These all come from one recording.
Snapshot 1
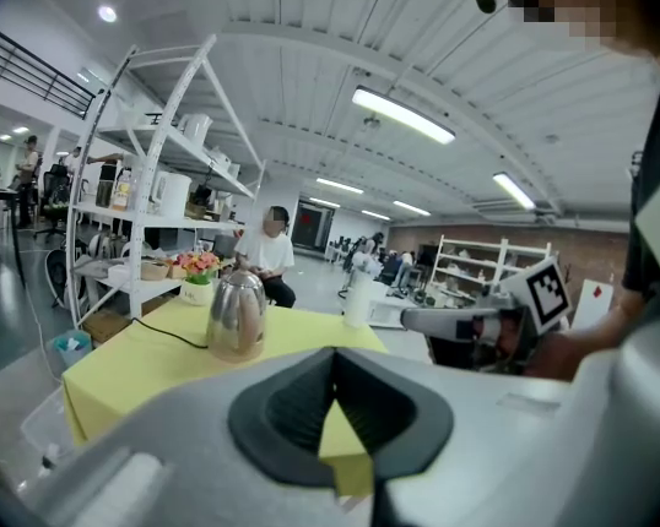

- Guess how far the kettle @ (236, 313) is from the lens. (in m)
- About 0.39 meters.
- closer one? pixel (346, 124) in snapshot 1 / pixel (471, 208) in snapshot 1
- Pixel (346, 124) in snapshot 1.
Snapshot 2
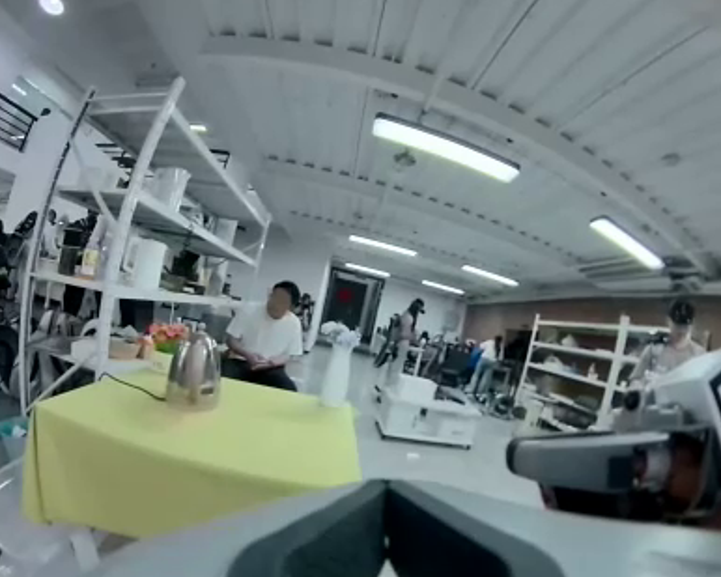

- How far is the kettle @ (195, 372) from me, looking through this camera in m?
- About 0.67 meters.
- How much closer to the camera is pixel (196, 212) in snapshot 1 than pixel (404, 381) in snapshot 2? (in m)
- 1.44 meters.
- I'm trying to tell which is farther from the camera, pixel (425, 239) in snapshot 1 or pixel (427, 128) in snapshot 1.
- Pixel (425, 239) in snapshot 1.
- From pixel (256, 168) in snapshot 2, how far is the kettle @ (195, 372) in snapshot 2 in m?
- About 3.55 meters.
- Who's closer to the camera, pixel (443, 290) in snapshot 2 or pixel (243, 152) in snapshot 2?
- Pixel (243, 152) in snapshot 2.
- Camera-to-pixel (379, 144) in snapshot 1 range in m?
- About 2.79 meters.
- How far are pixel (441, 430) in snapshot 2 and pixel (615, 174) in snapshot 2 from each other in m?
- About 2.89 meters.
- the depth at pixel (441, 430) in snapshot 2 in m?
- About 2.48 meters.
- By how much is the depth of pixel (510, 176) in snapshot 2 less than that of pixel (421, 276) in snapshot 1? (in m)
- 3.16 meters.
